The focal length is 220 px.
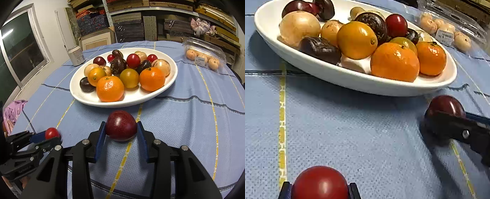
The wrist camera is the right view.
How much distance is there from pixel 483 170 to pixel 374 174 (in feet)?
0.42

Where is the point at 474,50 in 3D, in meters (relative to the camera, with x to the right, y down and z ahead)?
(0.282, -0.134, 0.507)

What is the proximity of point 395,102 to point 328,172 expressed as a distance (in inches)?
4.98

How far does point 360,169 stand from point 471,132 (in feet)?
0.28

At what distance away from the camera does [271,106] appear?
0.16 meters

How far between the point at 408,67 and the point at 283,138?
0.13 meters

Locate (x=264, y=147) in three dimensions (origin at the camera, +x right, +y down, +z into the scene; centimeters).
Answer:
(-6.9, 3.2, 13.2)

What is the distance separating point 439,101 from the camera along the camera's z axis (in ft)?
0.62

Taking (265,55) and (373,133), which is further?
(265,55)

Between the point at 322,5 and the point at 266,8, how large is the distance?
8.5 cm

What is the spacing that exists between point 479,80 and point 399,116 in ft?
0.85

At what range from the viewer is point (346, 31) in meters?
0.19

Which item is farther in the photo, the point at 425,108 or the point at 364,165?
the point at 425,108

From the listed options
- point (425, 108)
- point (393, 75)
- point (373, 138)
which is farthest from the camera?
point (425, 108)

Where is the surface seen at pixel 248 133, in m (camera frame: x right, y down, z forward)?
(-0.083, 0.023, 0.135)

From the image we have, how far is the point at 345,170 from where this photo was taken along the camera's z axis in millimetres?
141

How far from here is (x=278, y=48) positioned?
0.17 metres

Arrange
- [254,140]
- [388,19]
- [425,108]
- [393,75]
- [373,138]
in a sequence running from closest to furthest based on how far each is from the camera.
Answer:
[254,140] < [373,138] < [393,75] < [425,108] < [388,19]

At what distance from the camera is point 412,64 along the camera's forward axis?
0.662 ft

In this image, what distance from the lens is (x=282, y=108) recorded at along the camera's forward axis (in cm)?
16.4

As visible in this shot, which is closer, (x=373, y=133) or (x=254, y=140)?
(x=254, y=140)

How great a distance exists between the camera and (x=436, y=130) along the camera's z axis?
180 millimetres

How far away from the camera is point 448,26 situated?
0.48 metres
